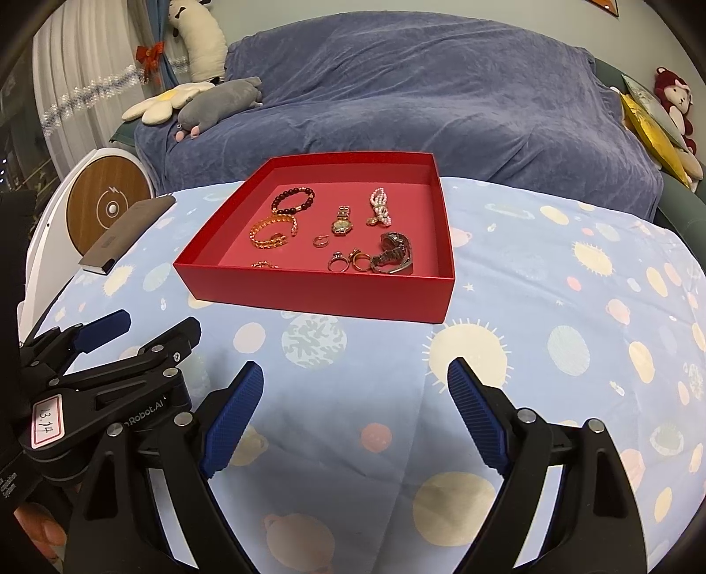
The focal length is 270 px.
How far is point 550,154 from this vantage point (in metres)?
0.595

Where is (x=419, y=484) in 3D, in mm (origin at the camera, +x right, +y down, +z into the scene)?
(39, 116, 126)

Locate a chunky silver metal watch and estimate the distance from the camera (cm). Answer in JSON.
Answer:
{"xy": [393, 254], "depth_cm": 24.2}

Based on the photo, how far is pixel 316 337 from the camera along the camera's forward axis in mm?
206

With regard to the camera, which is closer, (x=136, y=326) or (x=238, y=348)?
(x=238, y=348)

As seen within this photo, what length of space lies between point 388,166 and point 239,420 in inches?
13.84

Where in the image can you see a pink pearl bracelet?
(381,208)

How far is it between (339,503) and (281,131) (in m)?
0.931

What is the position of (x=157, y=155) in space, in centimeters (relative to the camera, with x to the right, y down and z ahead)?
(-86.3, -57.7, 86.2)

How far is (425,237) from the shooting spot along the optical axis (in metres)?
0.276

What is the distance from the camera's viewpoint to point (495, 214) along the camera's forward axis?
0.963ft

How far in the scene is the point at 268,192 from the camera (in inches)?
14.58

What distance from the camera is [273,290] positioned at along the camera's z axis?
0.208 metres

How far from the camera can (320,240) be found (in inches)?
11.38

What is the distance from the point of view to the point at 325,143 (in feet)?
2.474

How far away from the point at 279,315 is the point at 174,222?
30.6 centimetres

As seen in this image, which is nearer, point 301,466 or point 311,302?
point 301,466

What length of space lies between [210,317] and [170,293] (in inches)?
3.24

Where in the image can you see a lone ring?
[320, 241]

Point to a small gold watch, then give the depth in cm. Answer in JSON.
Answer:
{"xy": [342, 223], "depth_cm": 29.6}
